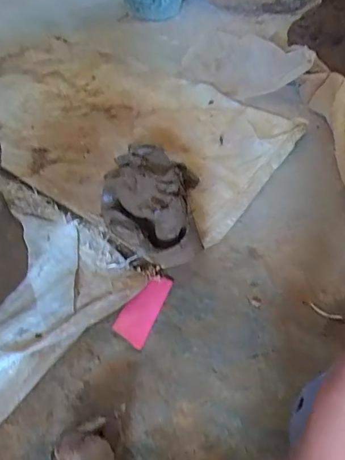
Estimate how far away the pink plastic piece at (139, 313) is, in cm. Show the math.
Endpoints: (166, 277), (132, 346)
Actual size ≈ 10.6 cm
Apparent size = √((166 − 132)² + (346 − 277)²) = 77 px
Focal length ≈ 410 px
Depth = focal length × actual size ÷ apparent size = 410 × 10.6 ÷ 77 = 56.4 cm
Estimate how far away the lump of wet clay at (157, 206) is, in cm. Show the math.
Endpoints: (152, 145), (152, 264)
Actual size ≈ 18.8 cm
Apparent size = 264 − 145 = 119 px
Depth = focal length × actual size ÷ apparent size = 410 × 18.8 ÷ 119 = 64.8 cm
